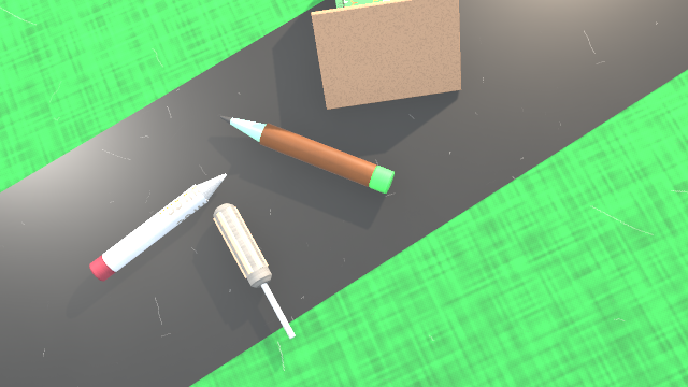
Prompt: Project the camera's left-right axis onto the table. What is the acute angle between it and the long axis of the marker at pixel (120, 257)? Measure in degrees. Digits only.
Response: 38

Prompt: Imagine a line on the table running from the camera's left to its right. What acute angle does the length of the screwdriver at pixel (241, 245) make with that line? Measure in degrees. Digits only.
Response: 60

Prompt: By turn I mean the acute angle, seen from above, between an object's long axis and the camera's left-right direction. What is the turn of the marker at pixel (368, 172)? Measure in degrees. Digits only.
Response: 23

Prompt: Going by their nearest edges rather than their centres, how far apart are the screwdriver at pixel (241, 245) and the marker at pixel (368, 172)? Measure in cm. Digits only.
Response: 5

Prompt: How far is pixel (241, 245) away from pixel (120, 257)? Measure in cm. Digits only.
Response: 9

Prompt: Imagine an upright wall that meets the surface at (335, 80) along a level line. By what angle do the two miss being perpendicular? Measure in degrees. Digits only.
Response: 48

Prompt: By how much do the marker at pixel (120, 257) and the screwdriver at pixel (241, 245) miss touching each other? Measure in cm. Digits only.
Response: 1

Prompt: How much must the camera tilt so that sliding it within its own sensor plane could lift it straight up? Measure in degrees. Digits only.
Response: 76

